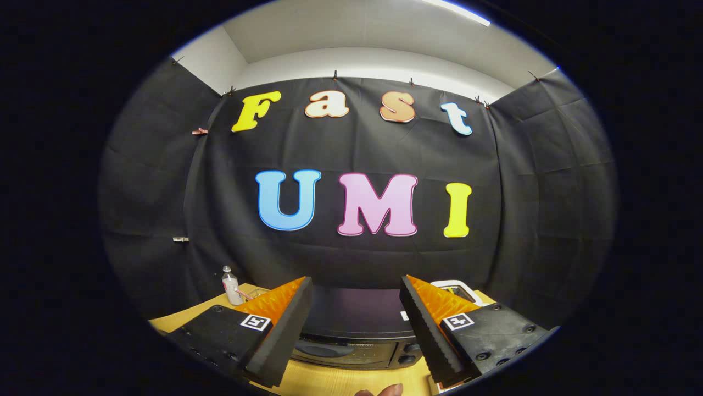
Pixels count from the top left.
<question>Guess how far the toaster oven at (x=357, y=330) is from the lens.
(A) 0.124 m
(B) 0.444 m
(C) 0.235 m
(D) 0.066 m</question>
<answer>C</answer>
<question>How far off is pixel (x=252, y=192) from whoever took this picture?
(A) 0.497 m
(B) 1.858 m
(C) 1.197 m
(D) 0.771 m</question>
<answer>D</answer>
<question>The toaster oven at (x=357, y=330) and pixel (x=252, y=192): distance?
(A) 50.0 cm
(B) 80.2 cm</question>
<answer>B</answer>
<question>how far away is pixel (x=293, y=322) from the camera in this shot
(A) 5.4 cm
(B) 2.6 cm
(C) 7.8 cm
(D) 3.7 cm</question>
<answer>C</answer>
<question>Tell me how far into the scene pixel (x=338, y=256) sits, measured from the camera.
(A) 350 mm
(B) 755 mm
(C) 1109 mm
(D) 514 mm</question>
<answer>B</answer>
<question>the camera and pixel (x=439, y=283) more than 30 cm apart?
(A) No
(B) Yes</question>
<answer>B</answer>
